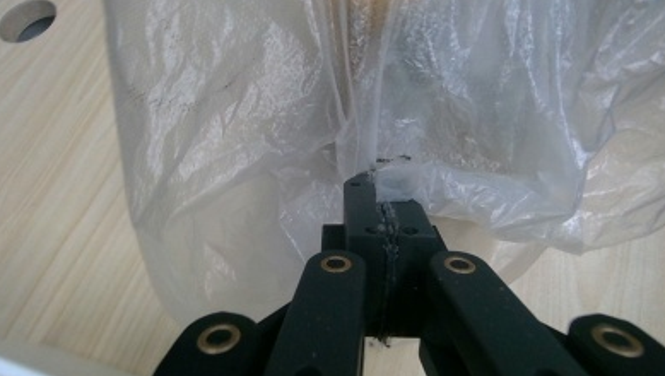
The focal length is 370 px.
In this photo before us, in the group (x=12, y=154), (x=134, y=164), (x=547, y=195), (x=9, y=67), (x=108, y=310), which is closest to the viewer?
(x=547, y=195)

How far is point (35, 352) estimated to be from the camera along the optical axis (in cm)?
20.6

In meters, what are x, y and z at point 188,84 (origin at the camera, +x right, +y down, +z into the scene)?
(-0.079, -0.057, 0.204)

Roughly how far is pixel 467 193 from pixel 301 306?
0.268 ft

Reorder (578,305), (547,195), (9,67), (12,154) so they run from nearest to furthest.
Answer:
(547,195)
(578,305)
(12,154)
(9,67)

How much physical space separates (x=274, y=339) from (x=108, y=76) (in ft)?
0.954

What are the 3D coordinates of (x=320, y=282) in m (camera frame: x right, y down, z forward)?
(-0.002, 0.017, 0.068)

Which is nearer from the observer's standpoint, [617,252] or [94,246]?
[617,252]

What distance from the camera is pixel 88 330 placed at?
211mm

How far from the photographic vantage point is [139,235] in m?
0.227

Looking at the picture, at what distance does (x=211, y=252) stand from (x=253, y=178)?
0.047m

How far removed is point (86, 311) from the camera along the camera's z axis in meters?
0.215

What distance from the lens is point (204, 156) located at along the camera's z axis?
0.202 meters

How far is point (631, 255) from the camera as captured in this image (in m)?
0.195

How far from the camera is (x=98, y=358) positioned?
20.4cm

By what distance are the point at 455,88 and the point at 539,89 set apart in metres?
0.034

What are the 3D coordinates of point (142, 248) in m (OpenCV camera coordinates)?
(-0.113, 0.036, 0.224)

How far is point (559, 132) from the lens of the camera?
141mm

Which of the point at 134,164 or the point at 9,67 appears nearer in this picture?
the point at 134,164

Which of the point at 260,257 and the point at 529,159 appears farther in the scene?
the point at 260,257

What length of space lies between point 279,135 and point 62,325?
16.6cm

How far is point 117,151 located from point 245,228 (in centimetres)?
12.8

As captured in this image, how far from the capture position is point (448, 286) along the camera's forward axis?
6.6 cm
